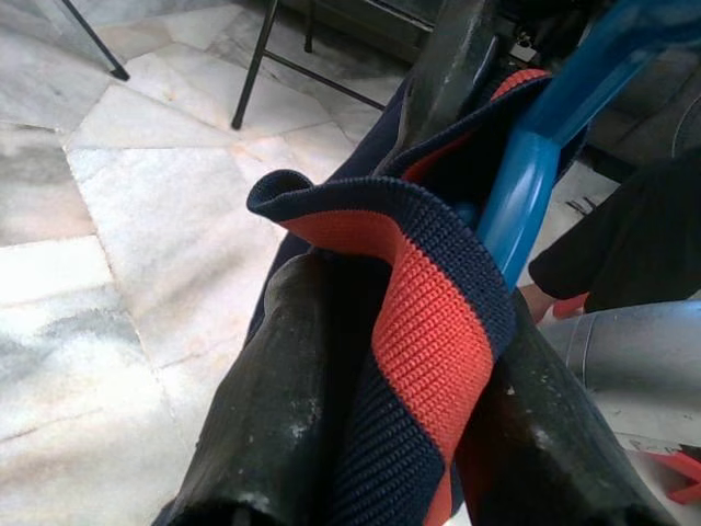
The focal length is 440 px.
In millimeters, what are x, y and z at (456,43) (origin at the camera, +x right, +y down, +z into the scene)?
(23, -47, 93)

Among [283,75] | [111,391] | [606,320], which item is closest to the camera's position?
[606,320]

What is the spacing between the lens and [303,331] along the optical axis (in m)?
0.064

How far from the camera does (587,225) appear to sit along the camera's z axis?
2.398 feet

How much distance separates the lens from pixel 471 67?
90 millimetres

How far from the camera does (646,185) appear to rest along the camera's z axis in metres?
0.624

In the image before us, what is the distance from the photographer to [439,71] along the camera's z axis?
3.60 inches

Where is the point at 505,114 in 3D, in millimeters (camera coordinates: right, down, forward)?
(24, -23, 68)

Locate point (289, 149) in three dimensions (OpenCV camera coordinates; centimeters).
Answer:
(-14.8, -28.0, 107.0)

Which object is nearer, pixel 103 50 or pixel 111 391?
pixel 111 391

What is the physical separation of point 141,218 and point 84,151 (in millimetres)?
207

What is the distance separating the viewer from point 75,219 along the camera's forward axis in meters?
0.826

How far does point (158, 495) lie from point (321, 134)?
0.859 meters

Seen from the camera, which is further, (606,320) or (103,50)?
(103,50)

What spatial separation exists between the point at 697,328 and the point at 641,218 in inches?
17.23

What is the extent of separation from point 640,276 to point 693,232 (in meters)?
0.098

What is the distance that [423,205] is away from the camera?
0.056 m

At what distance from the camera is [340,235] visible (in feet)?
0.235

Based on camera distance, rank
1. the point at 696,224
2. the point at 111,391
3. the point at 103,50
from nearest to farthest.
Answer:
the point at 696,224 → the point at 111,391 → the point at 103,50

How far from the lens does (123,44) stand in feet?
3.630

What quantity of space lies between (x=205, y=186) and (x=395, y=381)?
0.964 meters

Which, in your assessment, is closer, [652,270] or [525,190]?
[525,190]

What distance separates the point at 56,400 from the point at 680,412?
77.2cm
